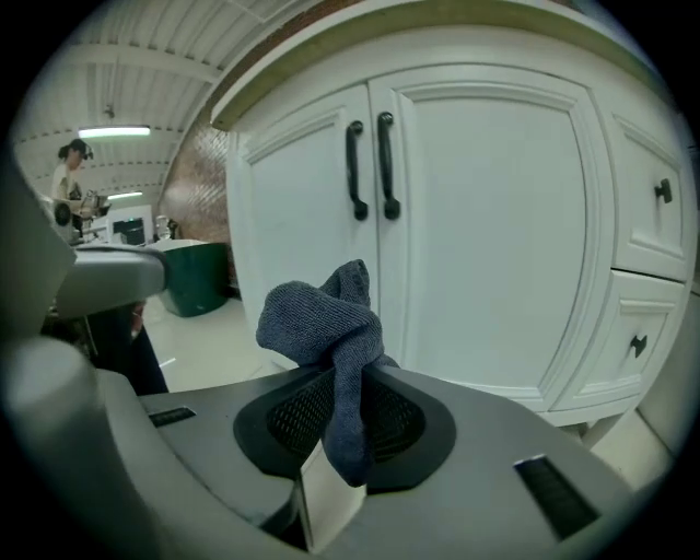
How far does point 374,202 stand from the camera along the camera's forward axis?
0.185m

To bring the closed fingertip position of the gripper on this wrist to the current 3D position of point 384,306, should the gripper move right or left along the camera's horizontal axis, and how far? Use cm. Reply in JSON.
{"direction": "right", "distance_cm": 5.1}

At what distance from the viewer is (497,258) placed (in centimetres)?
14.0

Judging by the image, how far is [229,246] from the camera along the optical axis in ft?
3.937

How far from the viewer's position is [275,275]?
303 mm

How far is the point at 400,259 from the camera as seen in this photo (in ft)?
0.615

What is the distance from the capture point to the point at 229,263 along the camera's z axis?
1.242 m

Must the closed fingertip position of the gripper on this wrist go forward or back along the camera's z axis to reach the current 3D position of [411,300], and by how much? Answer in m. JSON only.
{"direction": "forward", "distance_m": 0.087}

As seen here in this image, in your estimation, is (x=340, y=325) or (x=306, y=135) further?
(x=306, y=135)

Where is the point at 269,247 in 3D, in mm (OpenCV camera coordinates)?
(-154, -58, 292)

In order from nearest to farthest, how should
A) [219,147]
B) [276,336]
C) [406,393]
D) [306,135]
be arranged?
[406,393] < [276,336] < [306,135] < [219,147]

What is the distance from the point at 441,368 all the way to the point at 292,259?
0.934 ft

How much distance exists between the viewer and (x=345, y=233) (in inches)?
8.45

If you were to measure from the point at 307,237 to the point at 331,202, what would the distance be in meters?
0.066

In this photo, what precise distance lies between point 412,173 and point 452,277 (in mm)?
122

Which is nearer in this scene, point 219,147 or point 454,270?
point 454,270

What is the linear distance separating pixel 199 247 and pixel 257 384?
52.55 inches

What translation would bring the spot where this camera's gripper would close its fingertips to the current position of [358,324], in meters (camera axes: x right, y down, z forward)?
(0.011, -0.025, -0.010)

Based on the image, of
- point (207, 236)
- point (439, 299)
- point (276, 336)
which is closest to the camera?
point (276, 336)

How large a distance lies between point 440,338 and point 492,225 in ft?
0.477

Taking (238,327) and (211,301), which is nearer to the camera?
(238,327)

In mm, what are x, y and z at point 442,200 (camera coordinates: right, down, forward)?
(96, -82, 152)

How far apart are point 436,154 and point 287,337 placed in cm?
21.6

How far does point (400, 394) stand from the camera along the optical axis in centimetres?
6.2

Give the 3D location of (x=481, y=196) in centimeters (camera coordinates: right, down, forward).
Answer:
(13.4, -8.4, 13.2)

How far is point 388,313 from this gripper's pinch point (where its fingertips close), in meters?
0.121

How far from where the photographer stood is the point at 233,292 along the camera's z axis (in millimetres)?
1325
